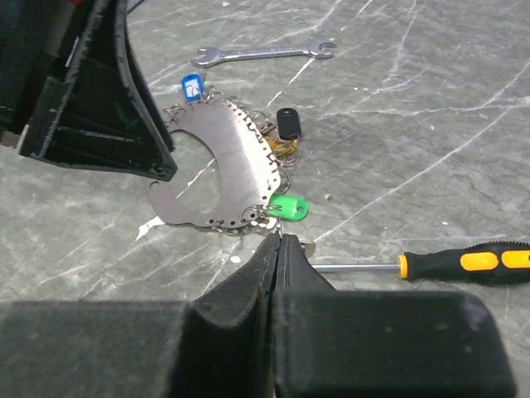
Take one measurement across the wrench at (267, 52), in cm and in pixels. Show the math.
Physical size ≈ 17.1 cm
Edges: (196, 58), (335, 47)
Size in the image = √((335 - 196)² + (58 - 47)²) = 139 px
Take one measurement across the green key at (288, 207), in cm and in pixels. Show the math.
Physical size ≈ 3.4 cm
Edges: (269, 204), (308, 210)
Size in the image = √((308 - 269)² + (210 - 204)²) = 39 px
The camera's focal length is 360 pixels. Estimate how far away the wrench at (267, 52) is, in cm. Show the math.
Depth = focal length · physical size / size in the image = 360 · 17.1 / 139 = 44.3 cm
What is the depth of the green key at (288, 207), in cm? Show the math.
Depth = focal length · physical size / size in the image = 360 · 3.4 / 39 = 31.4 cm
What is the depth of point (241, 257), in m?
0.288
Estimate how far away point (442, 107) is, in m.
0.366
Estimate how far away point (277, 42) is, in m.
0.450
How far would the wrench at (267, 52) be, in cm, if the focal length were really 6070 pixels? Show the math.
Depth = focal length · physical size / size in the image = 6070 · 17.1 / 139 = 746.7 cm
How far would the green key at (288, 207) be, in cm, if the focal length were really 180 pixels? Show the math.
Depth = focal length · physical size / size in the image = 180 · 3.4 / 39 = 15.7 cm
